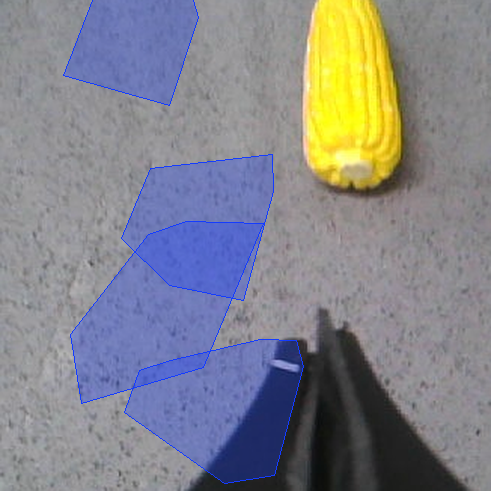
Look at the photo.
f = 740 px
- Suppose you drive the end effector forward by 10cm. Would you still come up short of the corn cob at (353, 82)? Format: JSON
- {"answer": true}
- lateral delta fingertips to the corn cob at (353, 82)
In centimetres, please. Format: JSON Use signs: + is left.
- {"left_cm": -1.9}
